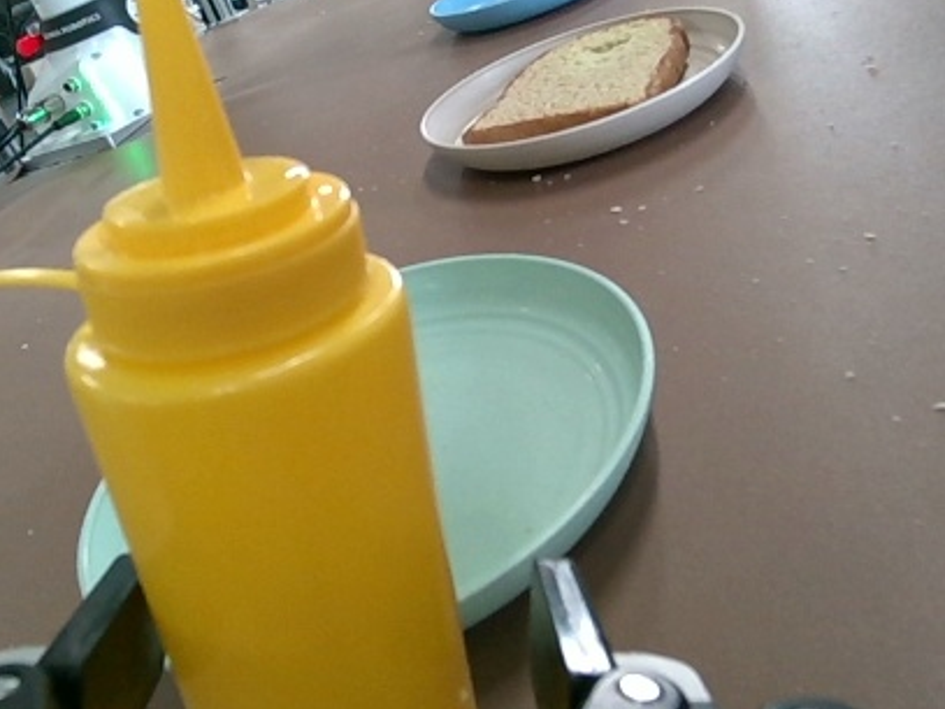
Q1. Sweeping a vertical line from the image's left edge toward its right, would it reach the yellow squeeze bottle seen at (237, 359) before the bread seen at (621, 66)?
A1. yes

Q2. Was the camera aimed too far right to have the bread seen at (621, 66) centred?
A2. no

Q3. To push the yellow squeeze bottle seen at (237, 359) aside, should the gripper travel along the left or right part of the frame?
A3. left

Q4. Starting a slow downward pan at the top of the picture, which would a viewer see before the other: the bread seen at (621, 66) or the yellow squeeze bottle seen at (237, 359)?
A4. the bread

